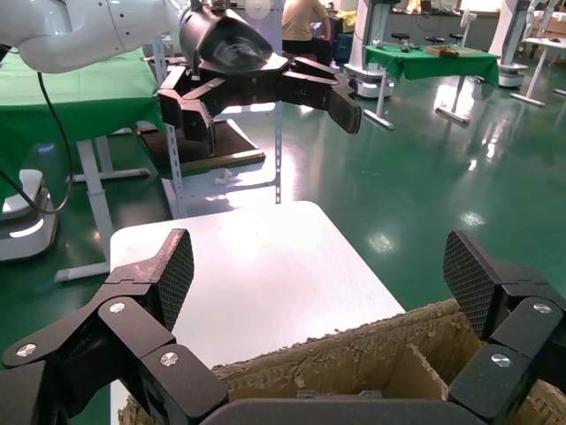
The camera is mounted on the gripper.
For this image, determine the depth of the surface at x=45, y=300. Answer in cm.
It's about 159.1 cm away.
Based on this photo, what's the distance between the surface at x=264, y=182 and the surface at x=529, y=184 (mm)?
Straight line: 2051 mm.
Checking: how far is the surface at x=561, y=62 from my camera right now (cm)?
The depth is 598.1 cm.
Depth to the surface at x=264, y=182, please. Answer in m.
1.857 m or so.
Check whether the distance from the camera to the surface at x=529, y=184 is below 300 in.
Yes
